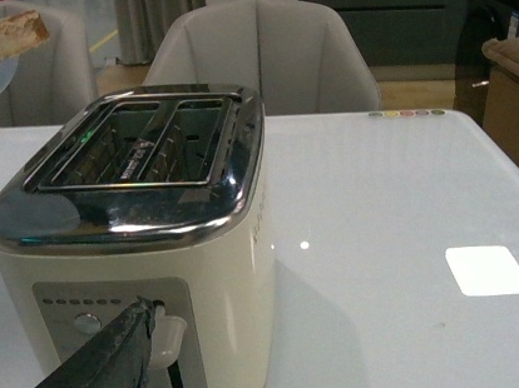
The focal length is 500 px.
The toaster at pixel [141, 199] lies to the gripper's left.
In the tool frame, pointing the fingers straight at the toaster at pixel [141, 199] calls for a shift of 95 millimetres left and 72 millimetres down.
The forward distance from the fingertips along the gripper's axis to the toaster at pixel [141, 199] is 161 millimetres.
